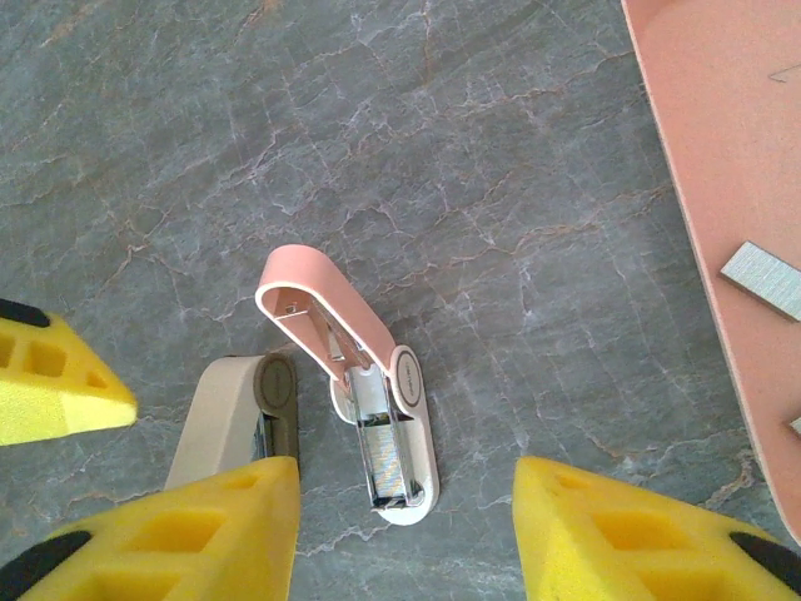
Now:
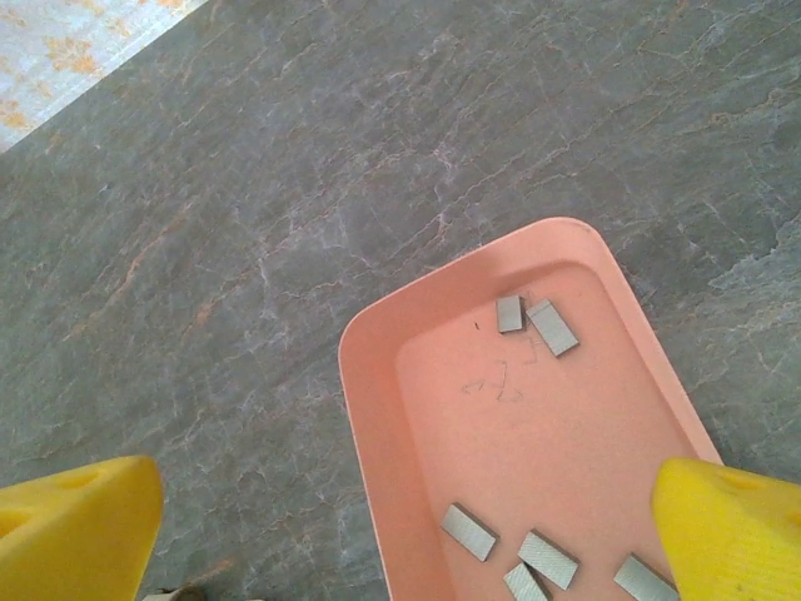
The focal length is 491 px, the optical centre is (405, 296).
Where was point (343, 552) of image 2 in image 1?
[527, 314]
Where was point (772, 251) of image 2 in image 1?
out of view
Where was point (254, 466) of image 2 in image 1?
[372, 203]
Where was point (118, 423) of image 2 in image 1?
[140, 155]
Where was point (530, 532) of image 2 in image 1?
out of view
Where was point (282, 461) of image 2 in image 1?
[420, 194]
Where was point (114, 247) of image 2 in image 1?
out of view
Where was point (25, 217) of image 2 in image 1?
out of view
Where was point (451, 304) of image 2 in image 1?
out of view
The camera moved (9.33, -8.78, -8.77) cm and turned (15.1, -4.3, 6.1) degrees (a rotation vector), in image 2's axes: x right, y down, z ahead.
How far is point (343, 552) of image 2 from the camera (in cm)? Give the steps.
Match in image 1: (527, 314)
Lens distortion: small
Without the rotation = (527, 314) rotated by (-15.1, 4.3, -6.1) degrees = (582, 433)
Shift in x = 582 − 343 = 239 px
Pixels from centre = 582 − 405 = 177 px
Depth = (focal length × move right − pixels from centre × move ahead) / shift = (491 × 9.33 − 177 × (-8.77)) / 239 = (4581.03 − (-1552.29)) / 239 = 6133.32 / 239 = 25.7 cm
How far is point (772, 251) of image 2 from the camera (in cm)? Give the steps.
Match in image 1: out of view, so can't triangulate
Depth by eye ≈ 20.1 cm
